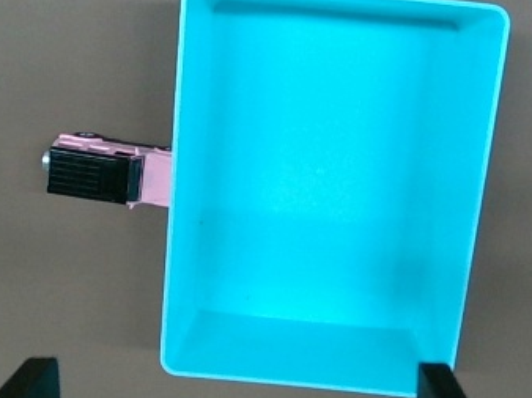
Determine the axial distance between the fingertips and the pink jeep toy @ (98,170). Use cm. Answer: That'd be 36 cm.
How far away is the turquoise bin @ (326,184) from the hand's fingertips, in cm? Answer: About 41 cm.
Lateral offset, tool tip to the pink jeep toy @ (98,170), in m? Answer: Looks like 0.14 m to the left.
